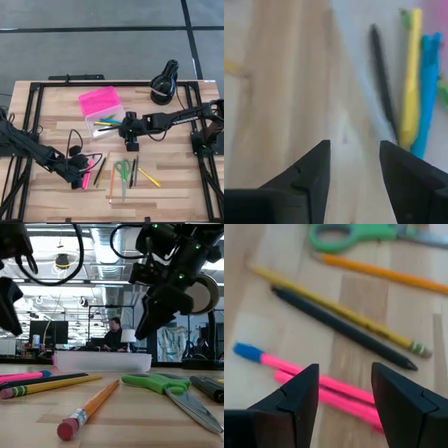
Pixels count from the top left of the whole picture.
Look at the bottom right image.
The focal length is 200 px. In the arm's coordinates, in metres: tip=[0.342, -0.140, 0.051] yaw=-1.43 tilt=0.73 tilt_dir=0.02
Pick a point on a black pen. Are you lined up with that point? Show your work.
Black pen: at (341, 328)
Going straight down, the gripper lands at: (334, 387)
Gap right in the image ≈ 0.007 m
Gap up in the image ≈ 0.050 m
Image right, in the arm's axes = (cos(yaw), sin(yaw)) = (cos(-1.43), sin(-1.43)) = (0.140, -0.990)
Image up, in the arm's axes = (-sin(yaw), cos(yaw)) = (0.990, 0.140)
Move = gap right · image right + gap up · image up = 0.007 · (0.140, -0.990) + 0.050 · (0.990, 0.140) = (0.050, 0.000) m
Target = tip + move = (0.342, -0.140) + (0.050, 0.000) = (0.392, -0.140) m
Distance to move = √(0.050² + 0.000²) = 0.050 m
Lined up (within 0.02 m)? 0.050 ≥ 0.02, so no
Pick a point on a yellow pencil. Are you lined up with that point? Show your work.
Yellow pencil: at (339, 308)
Going straight down, the gripper lands at: (334, 387)
Gap right in the image ≈ 0.006 m
Gap up in the image ≈ 0.069 m
Image right, in the arm's axes = (cos(yaw), sin(yaw)) = (cos(-1.43), sin(-1.43)) = (0.140, -0.990)
Image up, in the arm's axes = (-sin(yaw), cos(yaw)) = (0.990, 0.140)
Move = gap right · image right + gap up · image up = 0.006 · (0.140, -0.990) + 0.069 · (0.990, 0.140) = (0.069, 0.004) m
Target = tip + move = (0.342, -0.140) + (0.069, 0.004) = (0.411, -0.136) m
Distance to move = √(0.069² + 0.004²) = 0.069 m
Lined up (within 0.02 m)? 0.069 ≥ 0.02, so no
